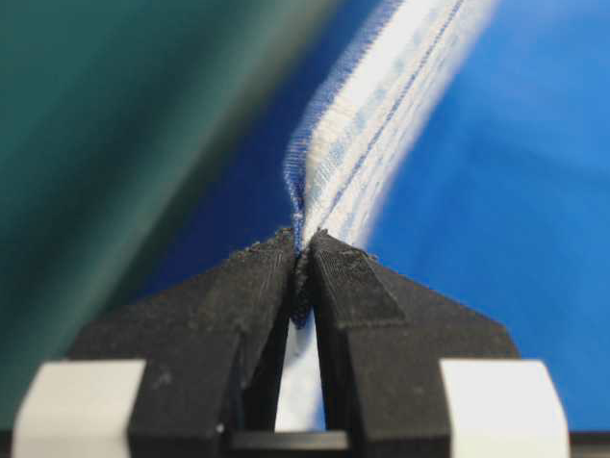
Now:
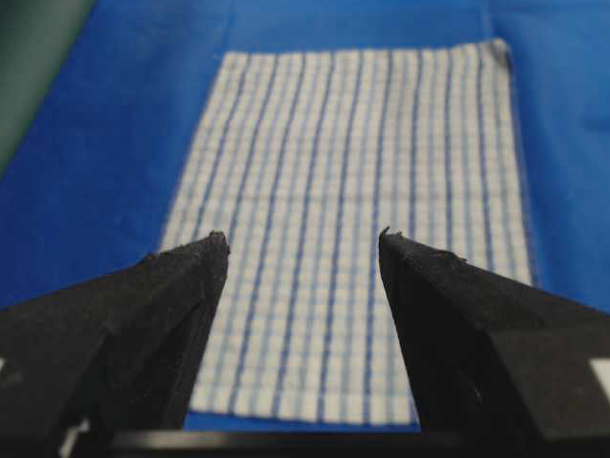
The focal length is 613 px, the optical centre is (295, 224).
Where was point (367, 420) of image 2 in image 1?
out of view
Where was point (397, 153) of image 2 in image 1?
out of view
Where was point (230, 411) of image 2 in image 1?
out of view
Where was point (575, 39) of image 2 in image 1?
out of view
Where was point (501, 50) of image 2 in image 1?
out of view
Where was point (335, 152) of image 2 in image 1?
out of view
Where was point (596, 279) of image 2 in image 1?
out of view
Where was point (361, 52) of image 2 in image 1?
out of view
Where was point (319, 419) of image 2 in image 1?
out of view
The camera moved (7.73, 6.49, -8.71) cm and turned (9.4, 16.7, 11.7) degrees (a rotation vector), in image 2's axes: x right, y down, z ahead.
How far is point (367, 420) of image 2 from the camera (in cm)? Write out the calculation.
Same point in image 1: out of view, so can't triangulate
Depth ≈ 34.9 cm
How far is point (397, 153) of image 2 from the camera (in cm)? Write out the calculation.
Same point in image 1: out of view, so can't triangulate
Depth ≈ 50.2 cm
